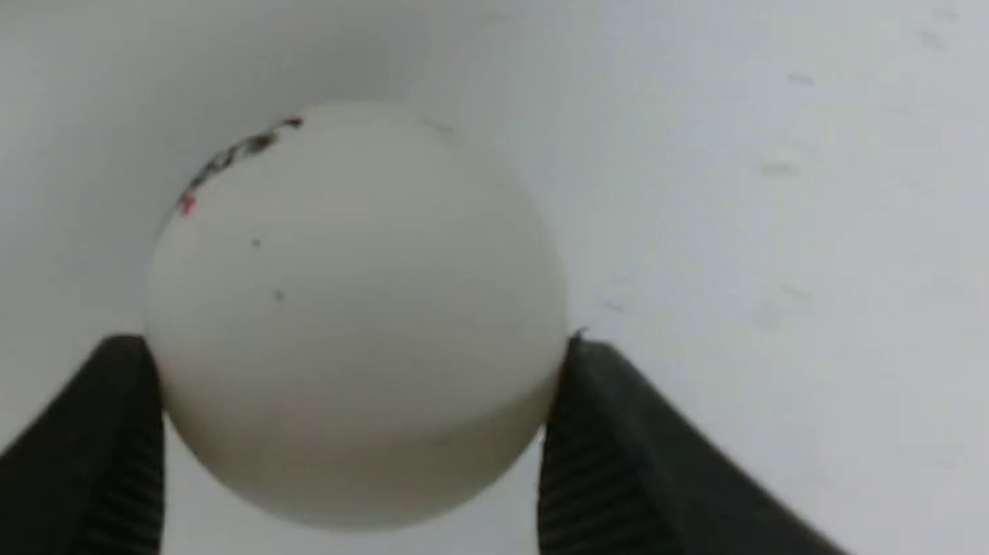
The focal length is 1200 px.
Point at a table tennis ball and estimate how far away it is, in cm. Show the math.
Position in the image: (357, 289)
Edge pixels: (264, 134), (450, 507)
Size in pixels = √((450 - 264)² + (507 - 134)²) = 417 px
Actual size ≈ 4.5 cm
Distance from the camera = focal length · actual size / size in pixels = 1200 · 4.5 / 417 = 12.9 cm
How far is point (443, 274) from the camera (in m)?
0.13
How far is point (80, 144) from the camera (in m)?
0.20
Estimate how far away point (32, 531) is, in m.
0.08
